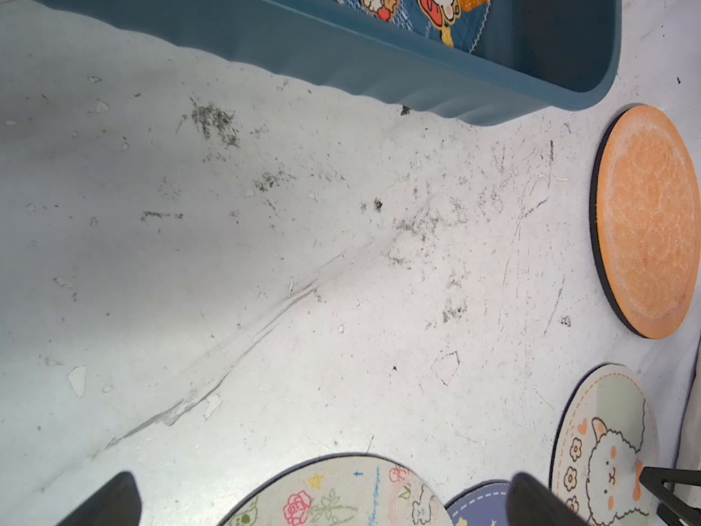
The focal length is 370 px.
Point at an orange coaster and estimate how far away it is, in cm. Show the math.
Pixel: (645, 194)
Opposite edges: (646, 106), (646, 337)
Size in the image = 337 − 106 = 231 px
True size ≈ 21.2 cm
Distance = focal length × true size / size in the image = 370 × 21.2 / 231 = 34.0 cm
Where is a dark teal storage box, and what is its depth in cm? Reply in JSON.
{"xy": [544, 59], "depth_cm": 23.6}
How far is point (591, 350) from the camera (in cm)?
31.6
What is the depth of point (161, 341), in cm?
16.0
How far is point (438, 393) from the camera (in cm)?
23.3
